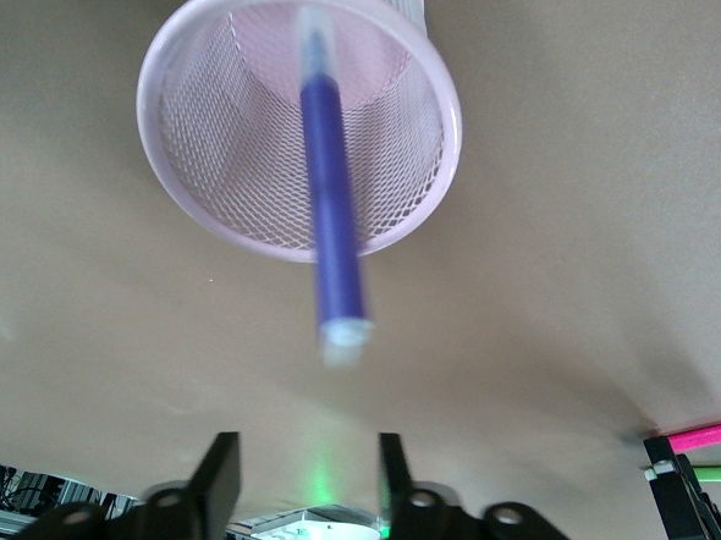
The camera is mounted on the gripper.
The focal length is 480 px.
For alignment with the dark purple pen at <334, 214>, what lateral step should the arm take in centimetres? Answer: 0.9 centimetres to the right
For alignment with the pink holder at <249, 189>, what lateral step should the arm take in centimetres? Answer: 2.2 centimetres to the left
How much more forward travel do the fingers need to be level with the pink holder at <249, 189> in centimetres? Answer: 1.7 centimetres
vertical distance from gripper axis to the pink holder at <249, 189> (tool frame) in centimetres? Answer: 9.4 centimetres up
In the gripper's camera frame: up or down to point at the dark purple pen at <334, 214>? Answer: up
